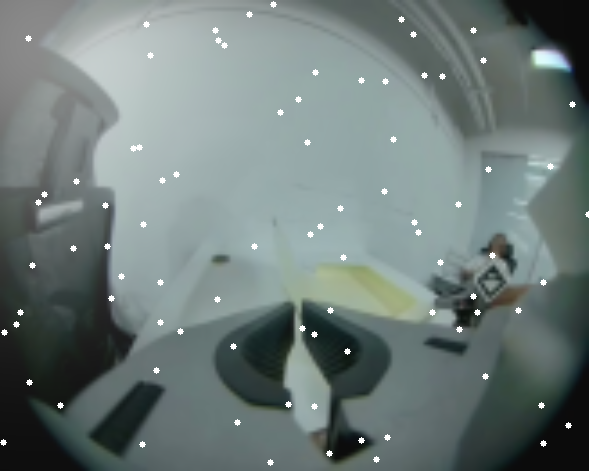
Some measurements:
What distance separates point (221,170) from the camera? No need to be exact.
49 cm
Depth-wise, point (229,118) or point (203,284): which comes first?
Point (203,284)
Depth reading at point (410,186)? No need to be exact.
83 cm
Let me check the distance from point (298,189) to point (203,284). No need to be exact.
51 cm
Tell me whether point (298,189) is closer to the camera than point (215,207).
No
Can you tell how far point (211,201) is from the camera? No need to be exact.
50 cm
